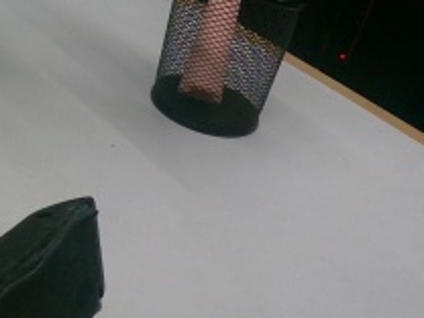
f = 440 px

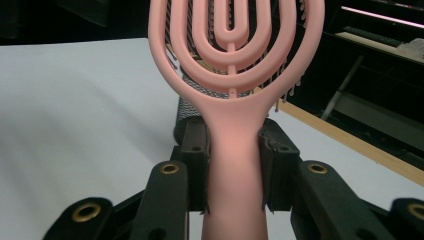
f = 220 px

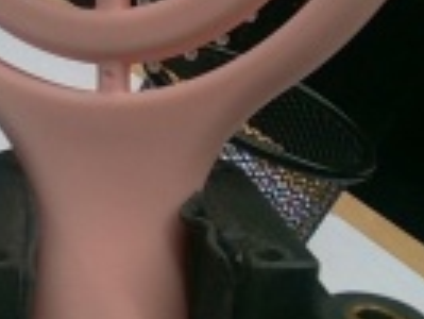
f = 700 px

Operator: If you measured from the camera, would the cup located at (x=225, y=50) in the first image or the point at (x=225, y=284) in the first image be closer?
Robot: The point at (x=225, y=284) in the first image
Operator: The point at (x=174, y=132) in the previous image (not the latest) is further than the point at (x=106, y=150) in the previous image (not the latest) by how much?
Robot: About 5 cm
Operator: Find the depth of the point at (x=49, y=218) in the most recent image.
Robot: About 8 cm
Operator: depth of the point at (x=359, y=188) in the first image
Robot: About 31 cm
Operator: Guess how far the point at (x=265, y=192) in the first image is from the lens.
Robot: About 27 cm
